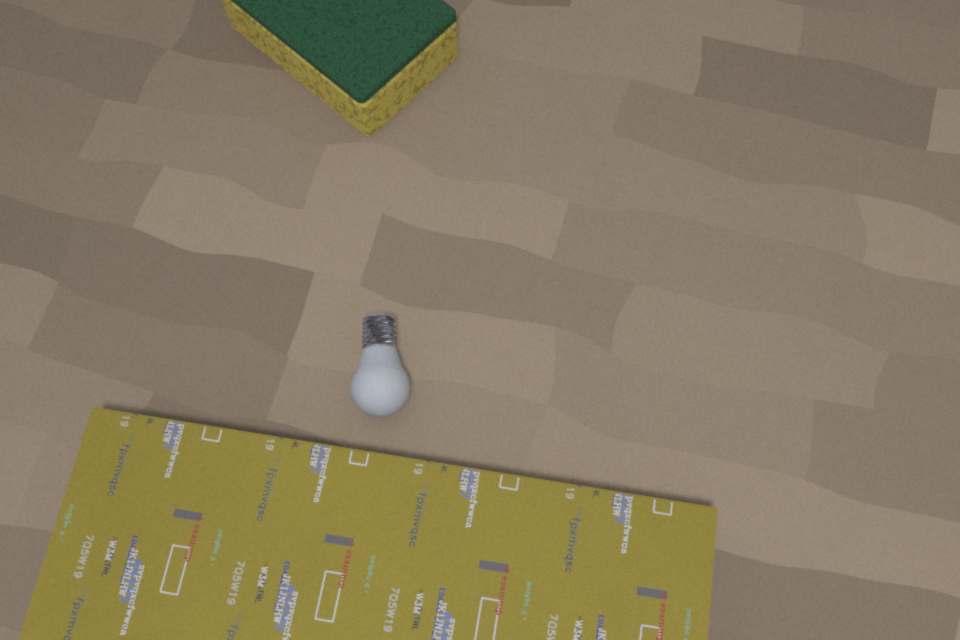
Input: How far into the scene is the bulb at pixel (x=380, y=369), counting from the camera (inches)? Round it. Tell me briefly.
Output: It's roughly 15 inches from the lens.
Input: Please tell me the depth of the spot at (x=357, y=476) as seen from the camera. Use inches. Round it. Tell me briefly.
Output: That's 14 inches.
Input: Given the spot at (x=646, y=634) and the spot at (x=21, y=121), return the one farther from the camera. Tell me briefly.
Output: The spot at (x=21, y=121) lies farther out.
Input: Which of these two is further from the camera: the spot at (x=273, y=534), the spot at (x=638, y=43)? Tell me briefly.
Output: The spot at (x=638, y=43) is further.
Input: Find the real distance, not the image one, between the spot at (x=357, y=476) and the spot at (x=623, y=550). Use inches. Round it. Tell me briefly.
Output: roughly 4 inches
